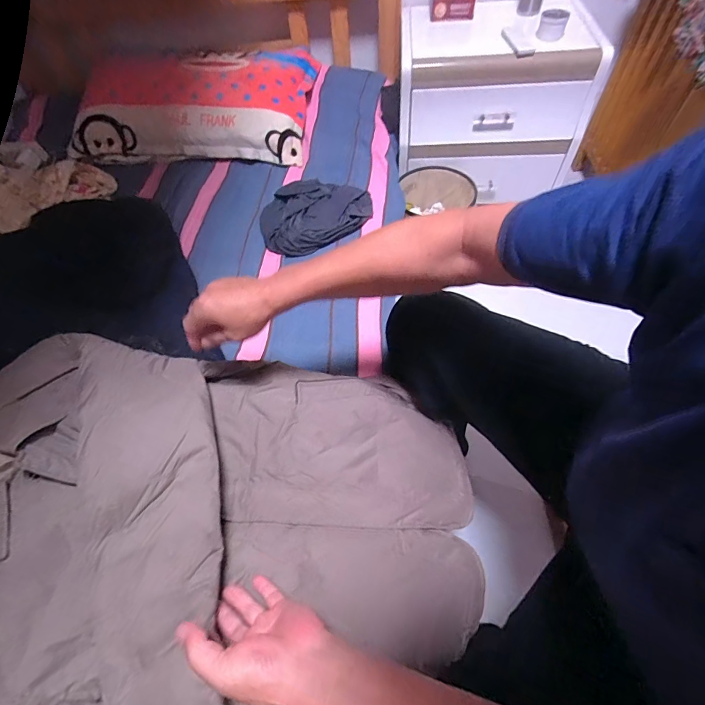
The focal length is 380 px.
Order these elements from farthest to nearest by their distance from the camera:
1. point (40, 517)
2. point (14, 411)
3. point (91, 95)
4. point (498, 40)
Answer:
point (91, 95), point (498, 40), point (14, 411), point (40, 517)

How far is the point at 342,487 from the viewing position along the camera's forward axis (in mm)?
552

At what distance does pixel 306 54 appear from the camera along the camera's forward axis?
3.734 ft

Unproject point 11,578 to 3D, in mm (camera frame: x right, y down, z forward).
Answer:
(-362, 240, 402)

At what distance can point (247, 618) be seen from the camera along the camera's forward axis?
1.354 feet

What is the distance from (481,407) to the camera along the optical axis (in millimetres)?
584

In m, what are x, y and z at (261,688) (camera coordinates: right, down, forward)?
(-0.072, 0.268, 0.302)

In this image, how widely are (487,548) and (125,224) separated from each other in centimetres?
110.1

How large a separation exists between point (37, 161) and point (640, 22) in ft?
5.67

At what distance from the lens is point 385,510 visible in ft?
1.77

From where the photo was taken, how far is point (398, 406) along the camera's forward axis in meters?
0.63

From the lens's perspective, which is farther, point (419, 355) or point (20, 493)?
point (419, 355)

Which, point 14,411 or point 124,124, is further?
point 124,124

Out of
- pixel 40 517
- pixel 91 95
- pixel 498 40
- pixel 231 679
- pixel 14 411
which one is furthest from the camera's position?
pixel 91 95

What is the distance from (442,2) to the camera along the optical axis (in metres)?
1.01

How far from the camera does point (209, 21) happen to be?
3.617ft

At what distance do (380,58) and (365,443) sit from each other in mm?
1257

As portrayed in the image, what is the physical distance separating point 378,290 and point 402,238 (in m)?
0.07

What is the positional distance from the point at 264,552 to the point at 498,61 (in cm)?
118.0

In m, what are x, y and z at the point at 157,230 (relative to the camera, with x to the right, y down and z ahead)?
(-0.435, -0.273, 0.846)

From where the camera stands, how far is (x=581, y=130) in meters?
1.03

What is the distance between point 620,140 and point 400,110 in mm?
724

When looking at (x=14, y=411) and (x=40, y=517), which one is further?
(x=14, y=411)
